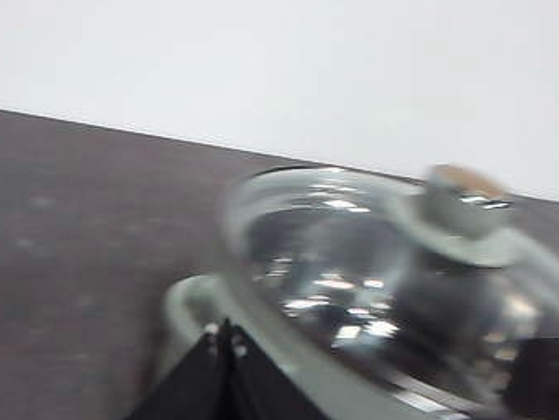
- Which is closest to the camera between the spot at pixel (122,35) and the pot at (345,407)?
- The pot at (345,407)
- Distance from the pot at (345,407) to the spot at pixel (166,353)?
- 142 mm
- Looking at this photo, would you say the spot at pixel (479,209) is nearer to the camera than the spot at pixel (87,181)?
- Yes
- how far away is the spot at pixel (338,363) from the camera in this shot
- 311 mm
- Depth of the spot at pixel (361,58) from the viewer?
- 897 mm
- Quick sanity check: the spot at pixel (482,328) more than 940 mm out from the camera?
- No
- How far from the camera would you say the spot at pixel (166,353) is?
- 420 mm
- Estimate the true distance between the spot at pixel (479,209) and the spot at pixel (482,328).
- 142 mm
